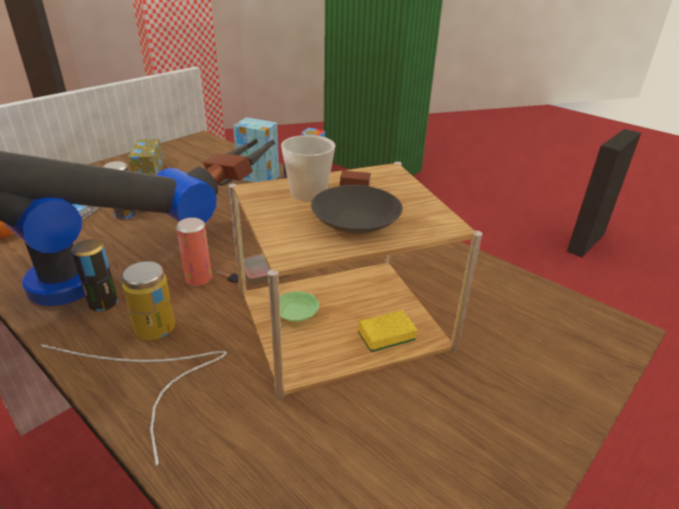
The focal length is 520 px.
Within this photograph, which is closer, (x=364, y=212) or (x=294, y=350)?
(x=364, y=212)

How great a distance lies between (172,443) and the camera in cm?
74.2

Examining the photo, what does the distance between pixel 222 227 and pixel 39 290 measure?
0.415 m

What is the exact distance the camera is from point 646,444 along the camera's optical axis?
1.755 m

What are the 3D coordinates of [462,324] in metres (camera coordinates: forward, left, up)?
(0.877, -0.208, -0.119)

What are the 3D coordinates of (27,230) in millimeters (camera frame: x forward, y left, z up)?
(887, 535, 41)

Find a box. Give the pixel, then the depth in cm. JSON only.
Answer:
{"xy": [262, 136], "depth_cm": 136.3}

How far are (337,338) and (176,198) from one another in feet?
1.495

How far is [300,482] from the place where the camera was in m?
0.696

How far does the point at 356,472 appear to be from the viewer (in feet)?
2.329

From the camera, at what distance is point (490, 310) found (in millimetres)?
1011

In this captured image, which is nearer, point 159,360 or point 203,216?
point 159,360

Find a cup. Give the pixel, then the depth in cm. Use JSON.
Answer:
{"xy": [307, 168], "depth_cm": 81.1}

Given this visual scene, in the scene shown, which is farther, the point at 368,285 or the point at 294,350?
the point at 368,285

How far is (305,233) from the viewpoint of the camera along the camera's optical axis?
76.9cm

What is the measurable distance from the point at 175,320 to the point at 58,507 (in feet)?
3.232

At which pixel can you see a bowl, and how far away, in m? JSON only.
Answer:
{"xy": [298, 305], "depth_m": 0.987}

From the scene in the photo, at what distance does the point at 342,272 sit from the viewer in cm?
108.8

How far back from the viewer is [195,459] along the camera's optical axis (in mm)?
721

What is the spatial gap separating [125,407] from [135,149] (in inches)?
33.87
